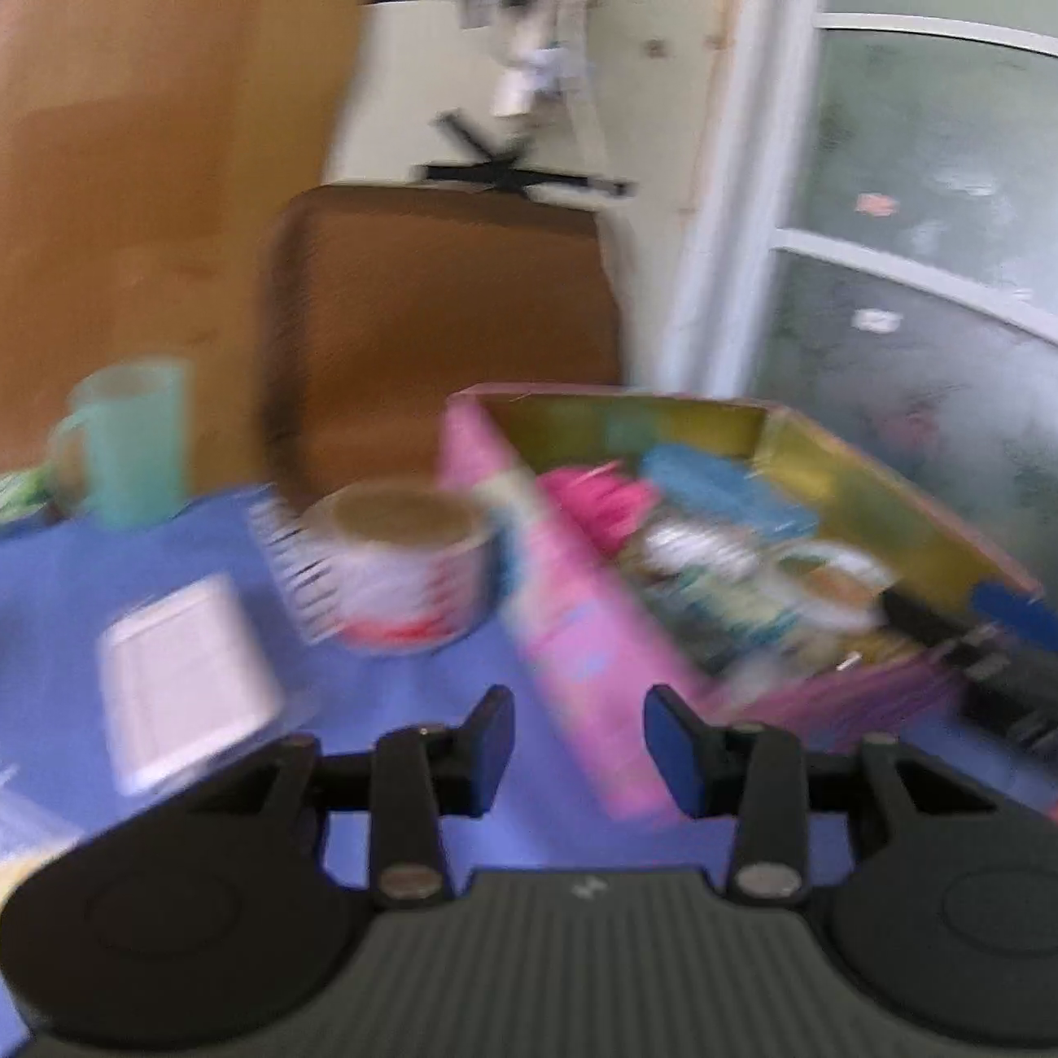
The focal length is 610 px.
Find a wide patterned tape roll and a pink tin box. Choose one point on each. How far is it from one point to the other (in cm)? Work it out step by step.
Wide patterned tape roll: at (404, 562), depth ≈ 25.1 cm
Pink tin box: at (575, 652), depth ≈ 24.8 cm
Offset in the image plane ≈ 8.2 cm
Depth offset = 25.1 - 24.8 = 0.3 cm
Total distance = sqrt(offset in the image plane^2 + depth offset^2) = sqrt(8.2^2 + 0.3^2) = 8.2 cm
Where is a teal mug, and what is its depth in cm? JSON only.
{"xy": [132, 440], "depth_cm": 30.2}
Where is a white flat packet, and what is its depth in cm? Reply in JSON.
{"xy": [185, 668], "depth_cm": 21.0}
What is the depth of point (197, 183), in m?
0.313
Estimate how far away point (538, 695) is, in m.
0.267
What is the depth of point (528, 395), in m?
0.426
